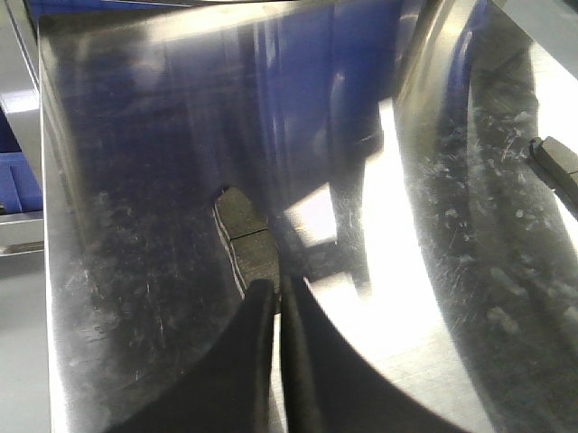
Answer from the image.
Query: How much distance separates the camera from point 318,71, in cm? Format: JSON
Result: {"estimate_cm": 50.0}
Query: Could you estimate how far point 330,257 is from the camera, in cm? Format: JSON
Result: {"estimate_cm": 35.4}
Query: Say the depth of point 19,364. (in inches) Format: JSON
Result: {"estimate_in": 38.5}
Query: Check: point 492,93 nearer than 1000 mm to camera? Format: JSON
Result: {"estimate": true}
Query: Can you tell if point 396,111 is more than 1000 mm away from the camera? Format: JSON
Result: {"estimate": false}
